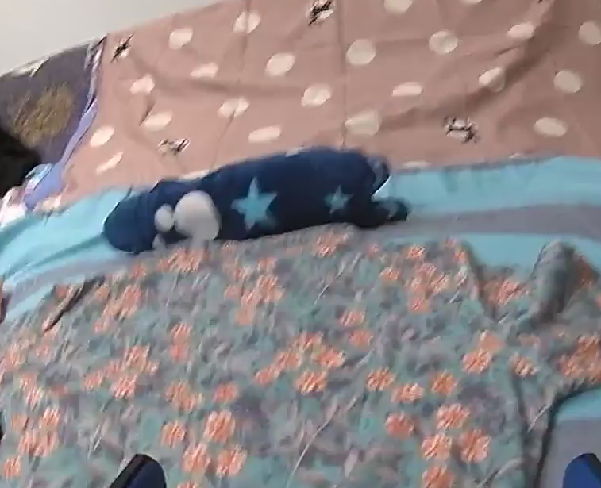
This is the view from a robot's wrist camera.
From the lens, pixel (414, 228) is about 19.4 inches away.
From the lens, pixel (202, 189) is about 22.2 inches away.
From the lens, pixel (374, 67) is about 43.1 inches away.
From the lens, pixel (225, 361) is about 12.8 inches away.
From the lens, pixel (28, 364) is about 14.1 inches away.
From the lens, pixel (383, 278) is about 15.3 inches away.
